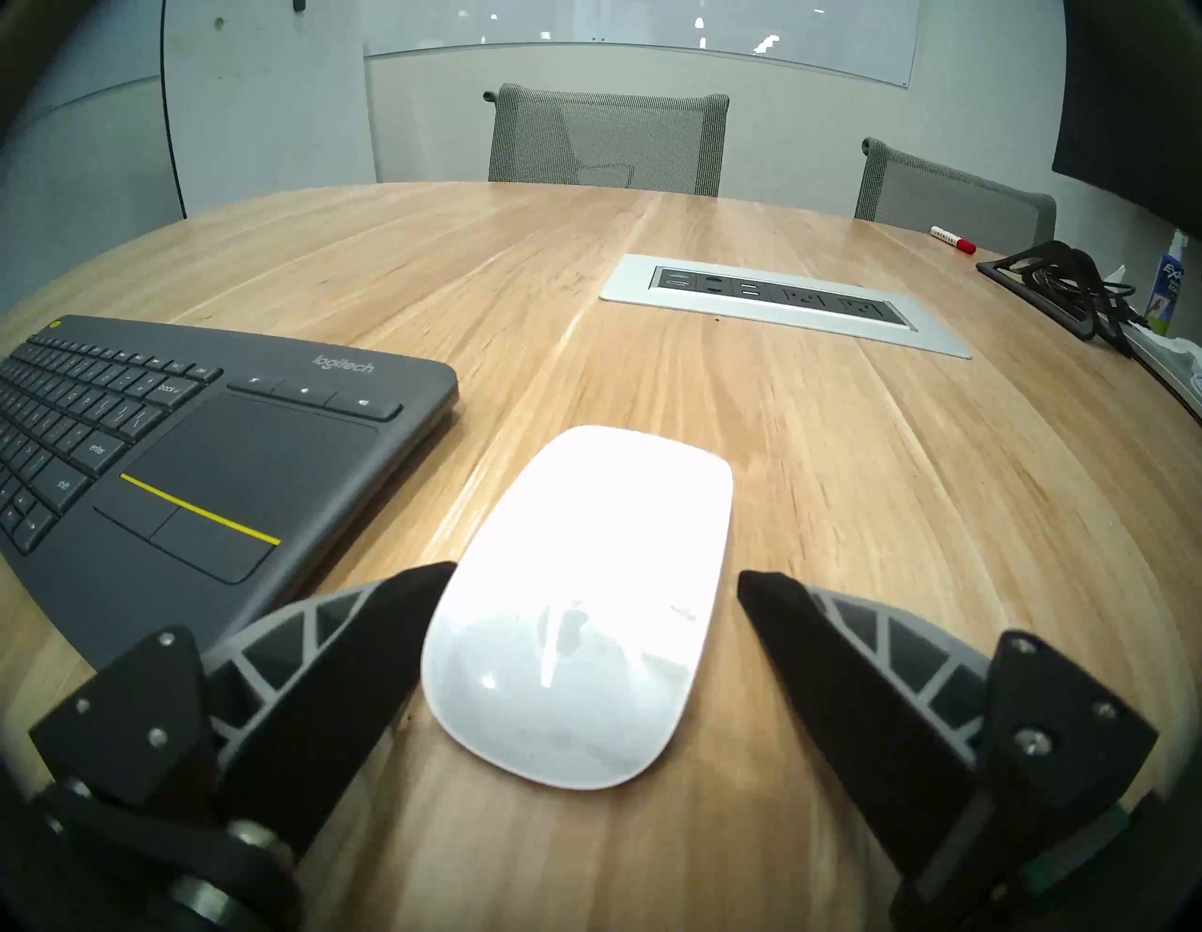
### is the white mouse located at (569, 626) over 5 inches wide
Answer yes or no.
No.

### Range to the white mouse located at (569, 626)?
0.091 meters.

